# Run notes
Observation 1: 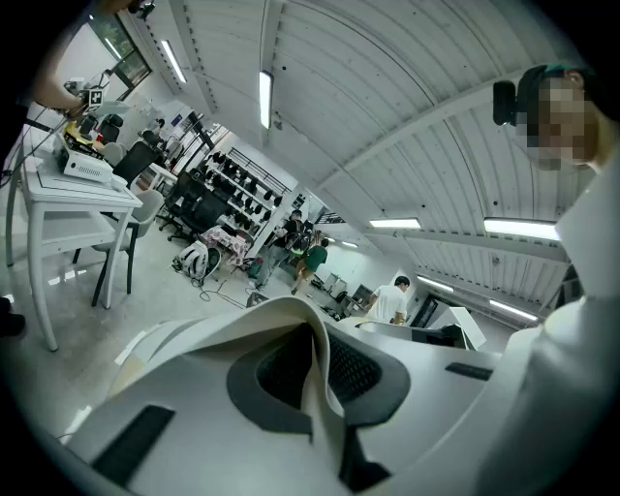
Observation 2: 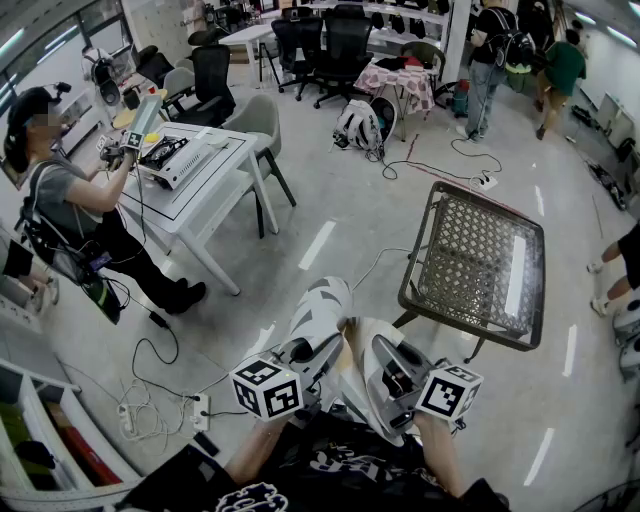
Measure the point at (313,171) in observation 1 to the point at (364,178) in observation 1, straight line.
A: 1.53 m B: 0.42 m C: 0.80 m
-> A: 1.53 m
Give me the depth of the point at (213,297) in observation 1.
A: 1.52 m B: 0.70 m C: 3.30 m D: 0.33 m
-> A: 1.52 m
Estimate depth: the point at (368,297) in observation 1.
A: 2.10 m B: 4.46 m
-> B: 4.46 m
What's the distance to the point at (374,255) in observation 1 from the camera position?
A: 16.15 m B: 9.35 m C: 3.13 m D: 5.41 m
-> D: 5.41 m
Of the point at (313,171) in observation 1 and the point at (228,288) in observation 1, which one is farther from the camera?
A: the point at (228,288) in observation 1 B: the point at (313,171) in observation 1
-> B: the point at (313,171) in observation 1
